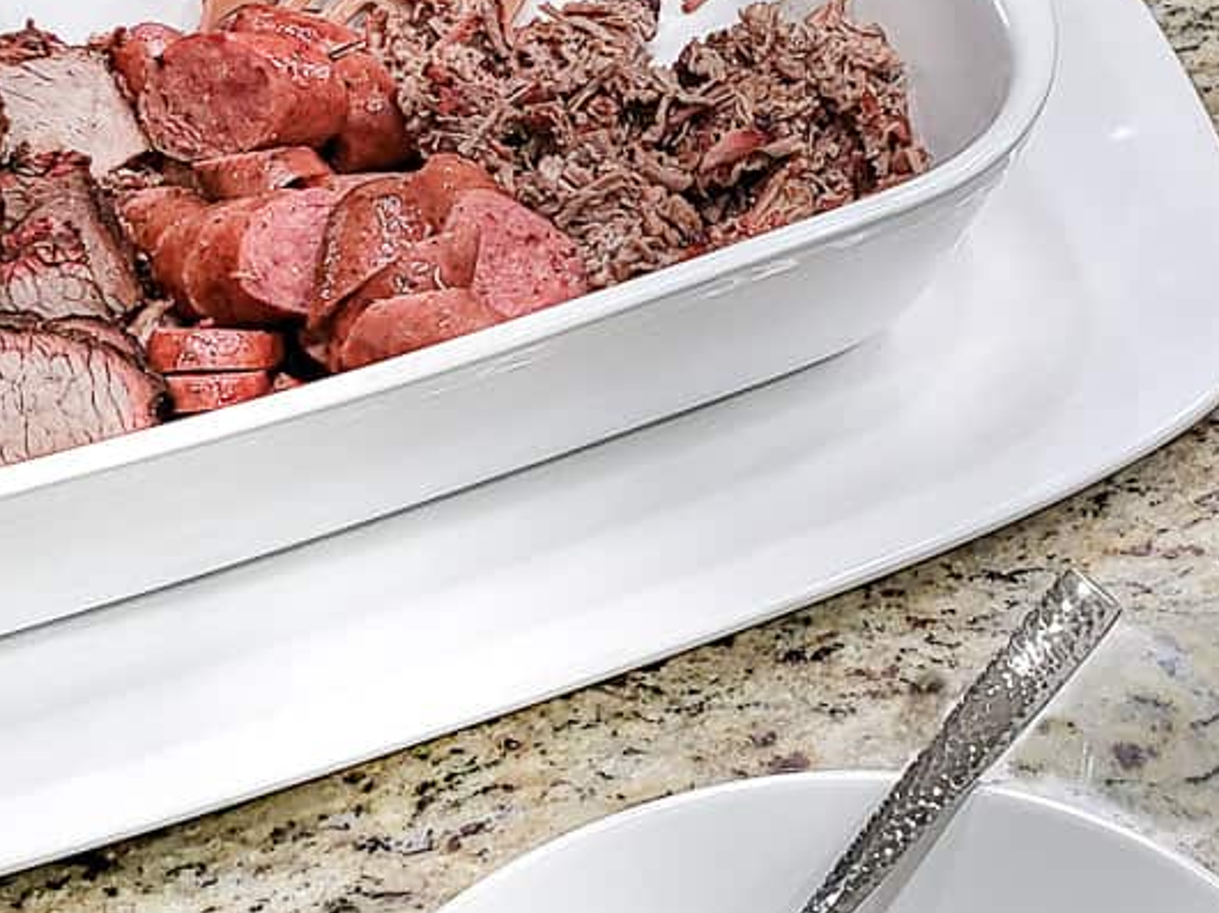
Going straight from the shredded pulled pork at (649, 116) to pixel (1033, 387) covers 103 millimeters.
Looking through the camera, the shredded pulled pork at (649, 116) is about 854 millimeters away.
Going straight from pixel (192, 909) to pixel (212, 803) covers 21 millimeters.
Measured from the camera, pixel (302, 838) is 784 millimeters away.
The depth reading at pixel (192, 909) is 774 millimeters.
